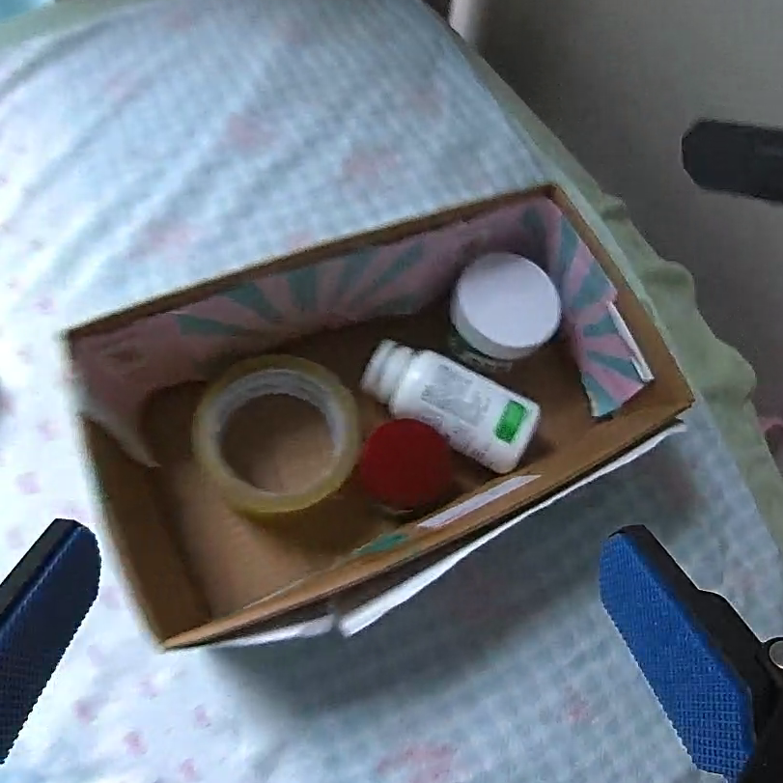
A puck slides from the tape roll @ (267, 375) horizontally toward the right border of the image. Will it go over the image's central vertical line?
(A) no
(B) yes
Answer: B
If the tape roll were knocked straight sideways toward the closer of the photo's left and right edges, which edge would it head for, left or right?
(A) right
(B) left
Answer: B
